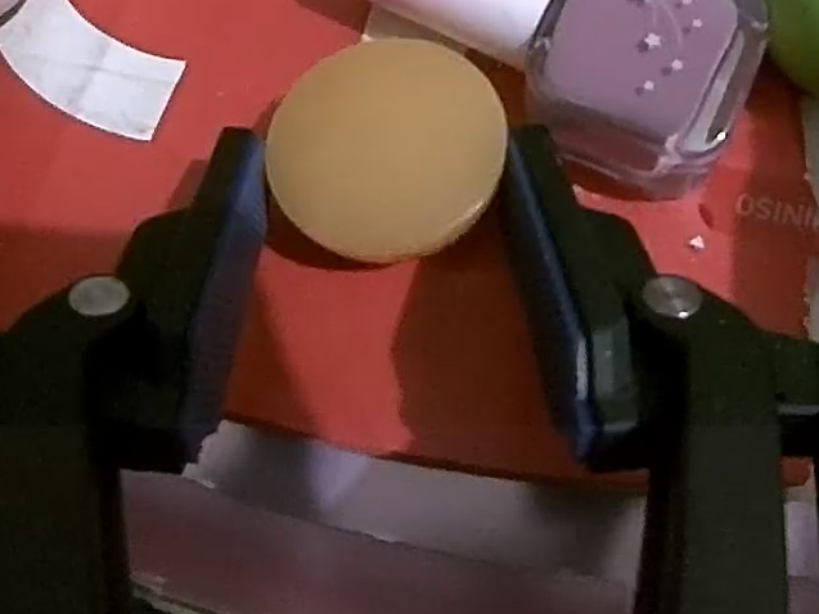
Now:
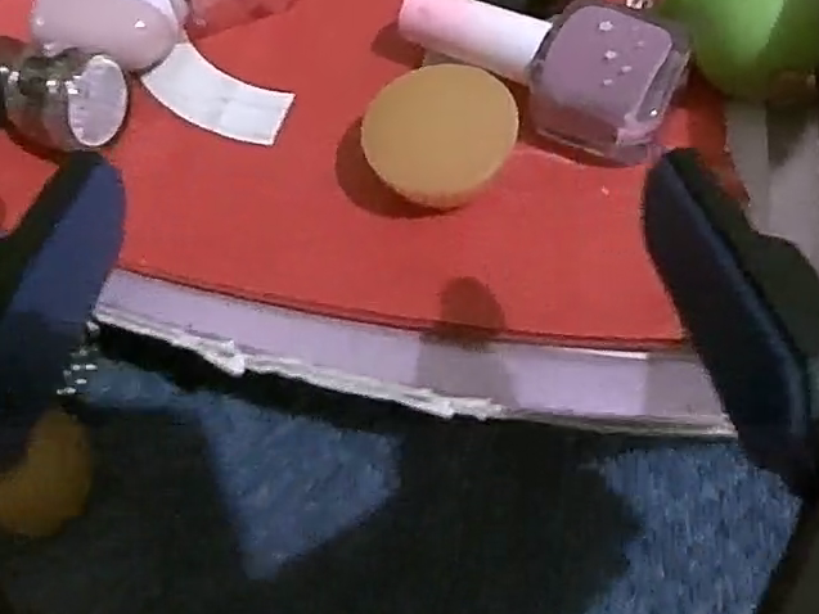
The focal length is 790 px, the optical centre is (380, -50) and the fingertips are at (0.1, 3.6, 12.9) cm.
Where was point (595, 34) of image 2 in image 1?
[629, 3]
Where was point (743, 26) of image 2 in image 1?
out of view
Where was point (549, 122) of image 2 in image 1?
[553, 132]
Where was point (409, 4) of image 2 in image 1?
out of view
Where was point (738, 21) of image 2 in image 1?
out of view
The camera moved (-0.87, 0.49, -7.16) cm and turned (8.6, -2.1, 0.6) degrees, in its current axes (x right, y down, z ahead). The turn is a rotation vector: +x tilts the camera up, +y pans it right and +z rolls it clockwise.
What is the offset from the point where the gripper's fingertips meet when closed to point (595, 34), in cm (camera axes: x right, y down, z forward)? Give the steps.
Same point in image 1: (629, 3)
Lens distortion: small
With the camera's turn undone = (629, 3) rotated by (-8.6, 2.1, -0.6) degrees = (668, 123)
Parallax in y = 123 - 34 = 89 px
Pixels from centre = 123 - (-50) = 173 px
Depth = (focal length * move down - pixels from centre * move ahead) / parallax = (790 * 0.49 - 173 * (-7.16)) / 89 = (387.1 - (-1238.68)) / 89 = 1625.78 / 89 = 18.3 cm
Right of the camera = (x - centre x) * depth / focal length = (595 - 380) * 18.3 / 790 = 5.0 cm
Down from the camera = (y - centre y) * depth / focal length = (34 - (-50)) * 18.3 / 790 = 1.9 cm
Offset = (right, down, depth) - fingertips = (5.0, 1.9, 18.3) - (0.1, 3.6, 12.9) = (4.9, -1.7, 5.4) cm
Between the fingers? no
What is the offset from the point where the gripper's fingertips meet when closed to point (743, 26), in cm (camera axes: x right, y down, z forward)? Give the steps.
Same point in image 1: out of view, so can't triangulate
Depth by eye ~ 17.5 cm
Right of the camera ~ 8.7 cm
Down from the camera ~ 1.8 cm
Offset = (right, down, depth) - fingertips = (8.7, 1.8, 17.5) - (0.1, 3.6, 12.9) = (8.6, -1.8, 4.6) cm
Between the fingers? no
